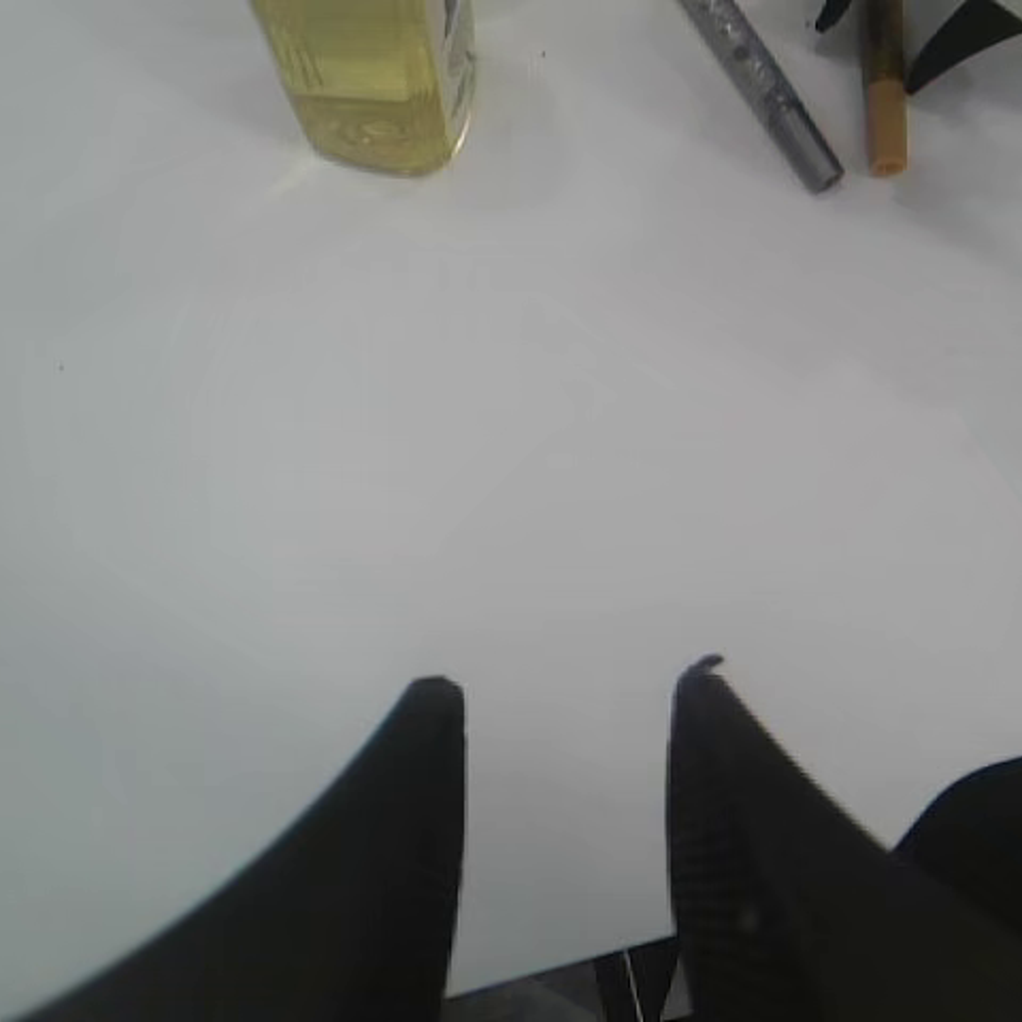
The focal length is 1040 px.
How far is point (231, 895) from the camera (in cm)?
7.6
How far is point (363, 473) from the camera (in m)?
0.363
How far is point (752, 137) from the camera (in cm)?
39.1
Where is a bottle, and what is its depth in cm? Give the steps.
Location: (375, 77)
Opposite edges: (284, 88), (473, 88)
Span in pixels = 473 − 284 = 189 px
Physical span ≈ 6.6 cm
Distance from the camera = focal length × physical span / span in pixels = 1040 × 6.6 / 189 = 36.3 cm
